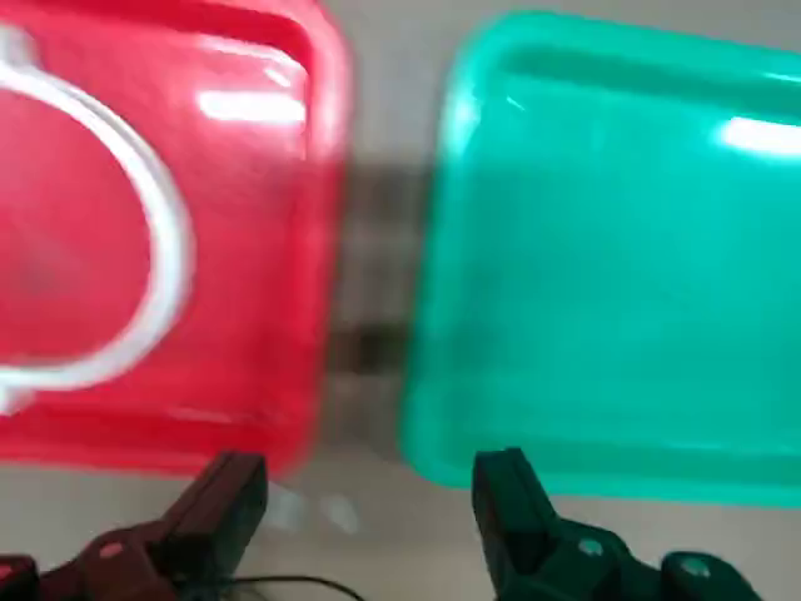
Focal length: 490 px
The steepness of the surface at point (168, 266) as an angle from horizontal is 6 deg.
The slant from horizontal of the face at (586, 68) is 68 deg.
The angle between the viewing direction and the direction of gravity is 18 deg.
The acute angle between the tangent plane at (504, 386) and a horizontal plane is 0 deg.
